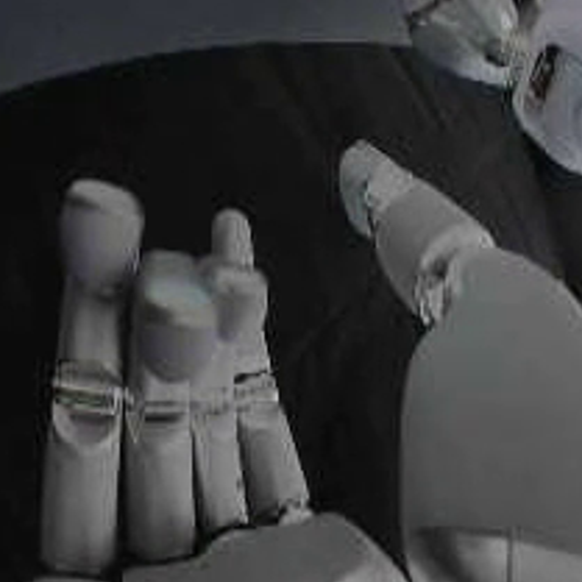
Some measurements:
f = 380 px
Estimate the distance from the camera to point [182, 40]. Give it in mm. Measured from the camera, point [182, 40] is 325 millimetres away.
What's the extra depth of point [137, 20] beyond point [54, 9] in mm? The distance from the camera to point [137, 20] minus the distance to point [54, 9] comes out to 66 millimetres.
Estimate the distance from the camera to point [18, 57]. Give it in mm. By my estimate, point [18, 57] is 205 millimetres from the camera.
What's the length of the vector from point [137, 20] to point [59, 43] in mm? Point [59, 43] lies at a distance from point [137, 20] of about 65 millimetres.
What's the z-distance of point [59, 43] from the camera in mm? From the lens, point [59, 43] is about 224 millimetres away.
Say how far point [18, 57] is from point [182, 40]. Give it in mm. Taking depth into account, point [18, 57] and point [182, 40] are 160 millimetres apart.
